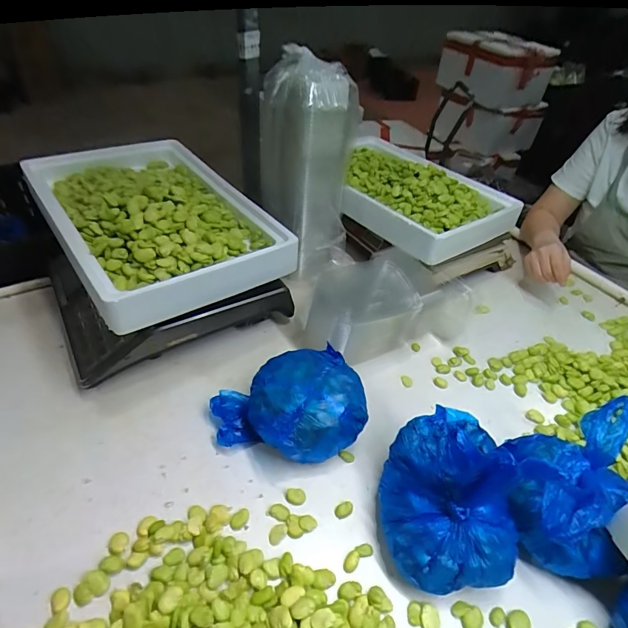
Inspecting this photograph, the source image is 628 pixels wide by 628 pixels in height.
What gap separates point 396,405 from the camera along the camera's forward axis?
2.161 ft

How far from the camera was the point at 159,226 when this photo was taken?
0.611 m

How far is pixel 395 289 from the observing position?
674 millimetres

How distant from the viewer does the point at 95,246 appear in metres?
0.602

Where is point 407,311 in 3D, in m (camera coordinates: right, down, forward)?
(0.145, -0.004, 0.643)

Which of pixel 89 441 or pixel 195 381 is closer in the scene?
pixel 89 441

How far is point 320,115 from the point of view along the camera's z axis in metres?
0.666

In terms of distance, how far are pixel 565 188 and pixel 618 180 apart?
10.6 centimetres

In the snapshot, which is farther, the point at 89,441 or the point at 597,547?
the point at 89,441

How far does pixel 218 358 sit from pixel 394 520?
0.368 m

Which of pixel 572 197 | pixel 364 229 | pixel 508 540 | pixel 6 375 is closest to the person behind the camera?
pixel 508 540

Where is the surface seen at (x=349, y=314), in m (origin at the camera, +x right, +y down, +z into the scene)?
(0.055, 0.001, 0.636)

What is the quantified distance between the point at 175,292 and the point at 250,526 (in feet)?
1.003

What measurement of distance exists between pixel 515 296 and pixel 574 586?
56.3 cm

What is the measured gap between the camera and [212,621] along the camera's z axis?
1.352ft

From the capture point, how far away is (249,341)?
2.390 ft

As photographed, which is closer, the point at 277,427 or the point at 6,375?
the point at 277,427

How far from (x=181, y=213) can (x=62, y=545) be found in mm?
461

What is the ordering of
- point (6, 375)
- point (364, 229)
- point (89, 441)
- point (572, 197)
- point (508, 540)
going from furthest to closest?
1. point (572, 197)
2. point (364, 229)
3. point (6, 375)
4. point (89, 441)
5. point (508, 540)

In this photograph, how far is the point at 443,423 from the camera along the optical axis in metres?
0.525

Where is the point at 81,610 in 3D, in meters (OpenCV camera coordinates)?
(-0.239, 0.305, 0.428)

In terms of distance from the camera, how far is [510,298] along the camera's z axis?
88.4cm

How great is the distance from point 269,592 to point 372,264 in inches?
19.43
